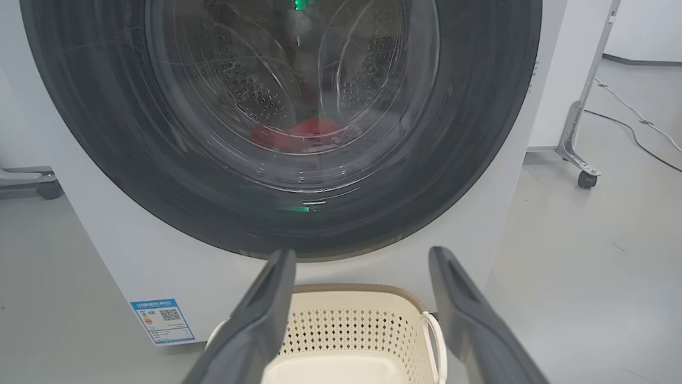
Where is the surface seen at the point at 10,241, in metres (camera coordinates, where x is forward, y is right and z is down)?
(0.804, -0.784, 0.118)

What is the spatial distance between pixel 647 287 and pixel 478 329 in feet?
2.805

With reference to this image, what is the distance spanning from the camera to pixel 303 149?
0.462 meters

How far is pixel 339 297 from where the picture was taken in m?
0.486

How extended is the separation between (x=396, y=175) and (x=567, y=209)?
2.446ft

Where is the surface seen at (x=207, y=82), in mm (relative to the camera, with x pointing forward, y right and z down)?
(387, -148, -121)

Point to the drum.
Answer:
[237, 86]

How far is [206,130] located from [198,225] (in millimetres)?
107

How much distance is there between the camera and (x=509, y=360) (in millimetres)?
59

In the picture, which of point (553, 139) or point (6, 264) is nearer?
point (6, 264)

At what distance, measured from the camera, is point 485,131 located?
350mm

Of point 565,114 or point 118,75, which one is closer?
point 118,75

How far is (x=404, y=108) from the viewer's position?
387 mm

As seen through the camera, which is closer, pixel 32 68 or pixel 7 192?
pixel 32 68

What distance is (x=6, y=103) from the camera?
2.697 feet

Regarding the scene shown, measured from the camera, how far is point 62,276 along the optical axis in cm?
70.2

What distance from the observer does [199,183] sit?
376 millimetres

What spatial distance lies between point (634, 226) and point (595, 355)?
0.476 meters
